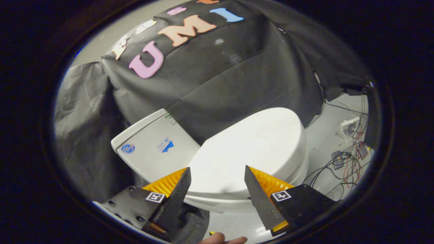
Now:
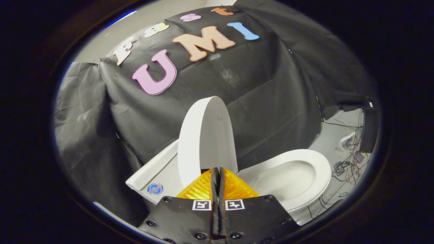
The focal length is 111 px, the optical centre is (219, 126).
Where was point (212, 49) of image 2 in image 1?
[193, 34]
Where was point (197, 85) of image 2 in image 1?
[182, 65]
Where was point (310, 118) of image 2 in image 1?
[307, 96]
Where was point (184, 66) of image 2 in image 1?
[169, 52]
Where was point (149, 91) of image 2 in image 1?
[143, 75]
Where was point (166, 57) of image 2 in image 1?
[154, 46]
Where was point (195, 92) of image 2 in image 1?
[180, 71]
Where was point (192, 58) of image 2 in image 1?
[174, 44]
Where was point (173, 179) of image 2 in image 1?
[145, 141]
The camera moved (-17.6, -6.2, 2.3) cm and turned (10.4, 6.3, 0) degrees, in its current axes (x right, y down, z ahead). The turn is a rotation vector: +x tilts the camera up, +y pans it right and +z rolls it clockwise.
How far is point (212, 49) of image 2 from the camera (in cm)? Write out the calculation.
Same point in image 1: (193, 34)
Lens distortion: too large to triangulate
Depth by eye ≈ 52.4 cm
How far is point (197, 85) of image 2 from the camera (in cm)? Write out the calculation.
Same point in image 1: (182, 65)
Lens distortion: too large to triangulate
Depth by eye ≈ 58.5 cm
